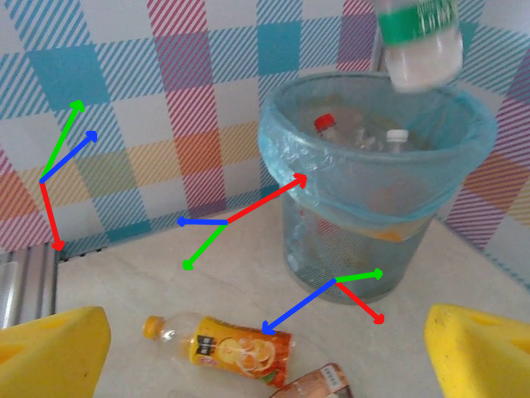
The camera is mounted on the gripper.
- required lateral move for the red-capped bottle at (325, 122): Right
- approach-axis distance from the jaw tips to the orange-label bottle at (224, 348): 212 mm
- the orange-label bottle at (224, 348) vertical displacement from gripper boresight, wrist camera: Down 271 mm
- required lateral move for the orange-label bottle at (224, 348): Left
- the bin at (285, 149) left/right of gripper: Right
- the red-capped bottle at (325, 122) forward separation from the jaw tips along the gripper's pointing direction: 429 mm
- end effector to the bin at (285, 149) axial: 274 mm
